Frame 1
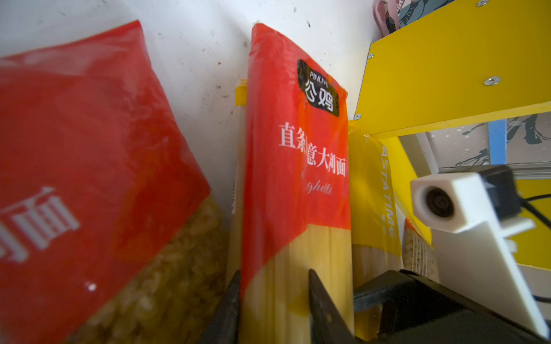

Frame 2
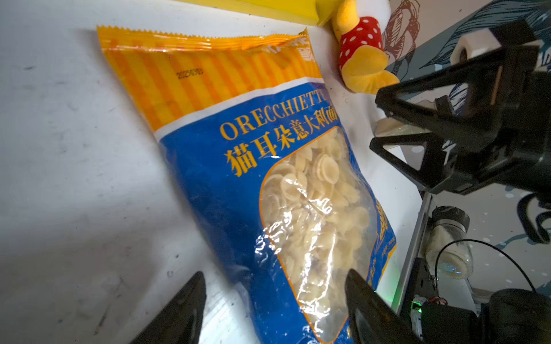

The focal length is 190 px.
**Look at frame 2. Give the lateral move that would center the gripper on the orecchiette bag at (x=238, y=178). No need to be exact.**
2 cm left

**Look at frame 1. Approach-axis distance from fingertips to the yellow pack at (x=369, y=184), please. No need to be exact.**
roughly 13 cm

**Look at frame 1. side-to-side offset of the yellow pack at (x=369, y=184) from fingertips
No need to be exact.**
11 cm right

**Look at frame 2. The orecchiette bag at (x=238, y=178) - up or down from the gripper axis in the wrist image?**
up

